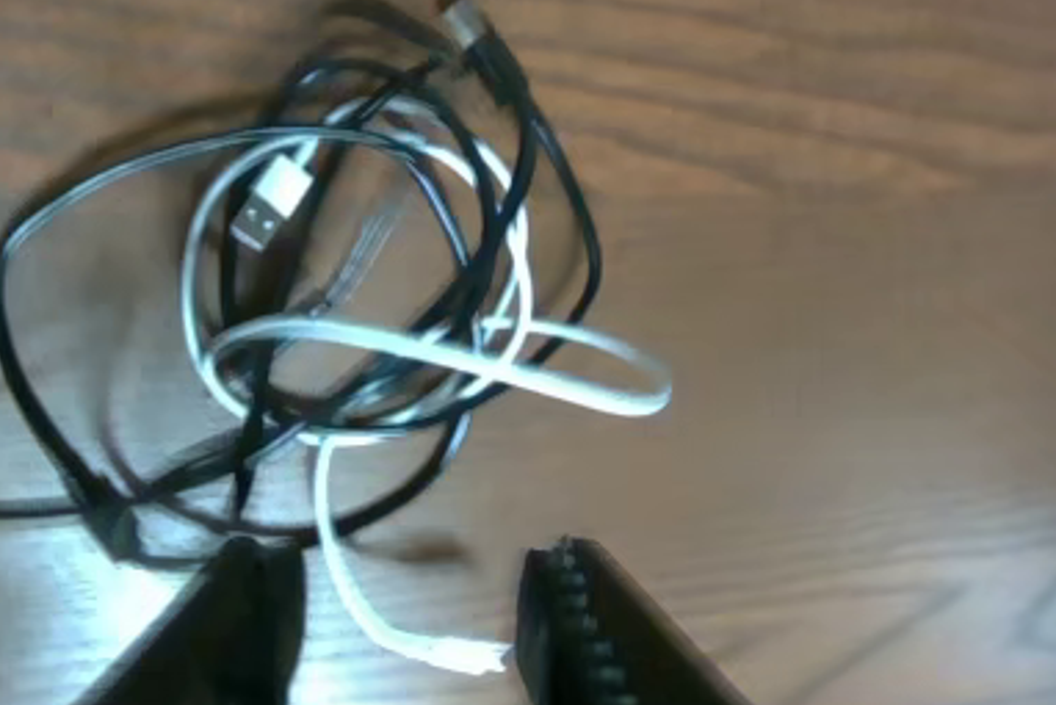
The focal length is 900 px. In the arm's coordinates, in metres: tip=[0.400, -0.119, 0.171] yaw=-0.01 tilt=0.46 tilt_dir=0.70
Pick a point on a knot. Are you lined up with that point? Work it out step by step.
Knot: at (385, 344)
Spot straight below the gripper: (193, 293)
Error right in the image ≈ 0.055 m
Error up in the image ≈ -0.016 m
Image right, in the arm's axes = (cos(yaw), sin(yaw)) = (cos(-0.01), sin(-0.01)) = (1.000, -0.010)
Image up, in the arm's axes = (-sin(yaw), cos(yaw)) = (0.010, 1.000)
Move = error right × image right + error up × image up = 0.055 × (1.000, -0.010) + (-0.016) × (0.010, 1.000) = (0.055, -0.017) m
New position = tip + move = (0.400, -0.119) + (0.055, -0.017) = (0.455, -0.136) m
Distance to move = √(0.055² + (-0.017)²) = 0.058 m
Lined up (within 0.02 m)? 0.058 ≥ 0.02, so no
